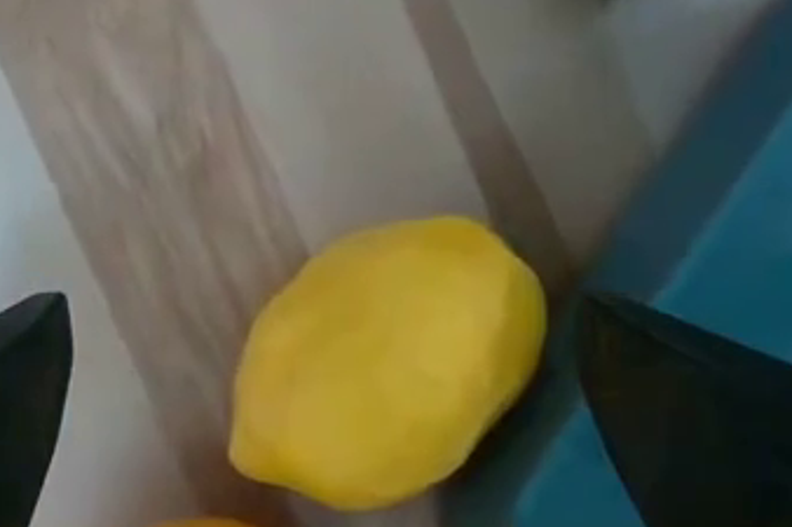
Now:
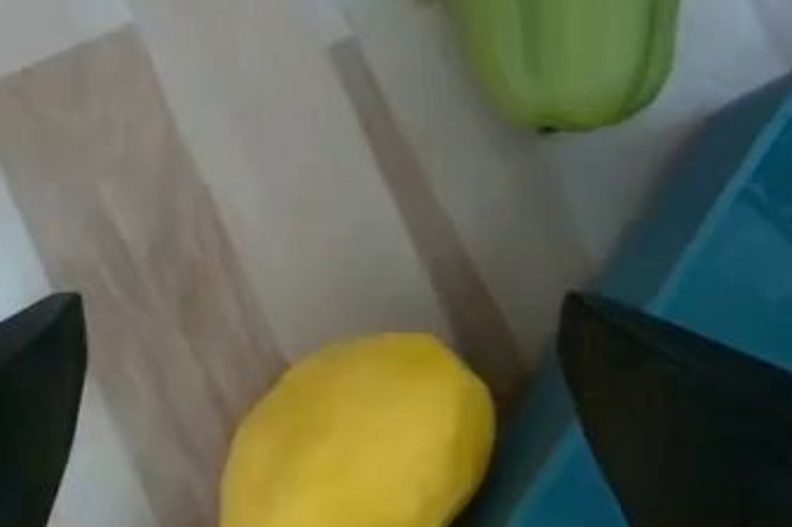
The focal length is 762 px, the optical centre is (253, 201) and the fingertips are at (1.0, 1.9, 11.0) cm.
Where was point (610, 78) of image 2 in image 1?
out of view
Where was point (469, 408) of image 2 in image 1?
[517, 298]
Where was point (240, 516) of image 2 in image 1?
[255, 416]
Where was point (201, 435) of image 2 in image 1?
[209, 324]
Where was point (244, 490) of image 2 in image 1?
[260, 389]
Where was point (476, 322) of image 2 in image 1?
[520, 206]
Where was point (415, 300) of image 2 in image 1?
[451, 184]
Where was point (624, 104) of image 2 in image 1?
out of view
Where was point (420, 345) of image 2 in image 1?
[458, 231]
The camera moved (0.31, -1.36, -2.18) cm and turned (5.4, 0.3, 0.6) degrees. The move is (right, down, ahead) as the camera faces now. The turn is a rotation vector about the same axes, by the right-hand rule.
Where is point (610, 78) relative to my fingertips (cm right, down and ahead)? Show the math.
In image 1: out of view, so can't triangulate
Depth by eye ≈ 17.1 cm
Right of the camera = (x - centre x) * depth / focal length = (610 - 253) * 17.1 / 762 = 8.0 cm
Down from the camera = (y - centre y) * depth / focal length = (78 - 201) * 17.1 / 762 = -2.8 cm
From the fingertips = (right, down, depth) - fingertips = (8.0, -2.8, 17.1) - (1.0, 1.9, 11.0) = (7.0, -4.7, 6.1) cm
Between the fingers? no
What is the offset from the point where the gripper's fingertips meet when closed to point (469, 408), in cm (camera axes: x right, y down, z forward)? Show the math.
In image 1: (517, 298)
Lens distortion: small
Corrected for the turn = (517, 298) rotated by (-5.4, -0.3, -0.6) degrees = (518, 369)
Disparity in x = 518 - 469 = 49 px
Pixels from centre = 518 - 253 = 265 px
Depth = (focal length * move right - pixels from centre * move ahead) / disparity = (762 * 0.31 - 265 * (-2.18)) / 49 = (236.22 - (-577.7)) / 49 = 813.92 / 49 = 16.6 cm
Right of the camera = (x - centre x) * depth / focal length = (469 - 253) * 16.6 / 762 = 4.7 cm
Down from the camera = (y - centre y) * depth / focal length = (408 - 201) * 16.6 / 762 = 4.5 cm
From the fingertips = (right, down, depth) - fingertips = (4.7, 4.5, 16.6) - (1.0, 1.9, 11.0) = (3.7, 2.6, 5.6) cm
Between the fingers? no
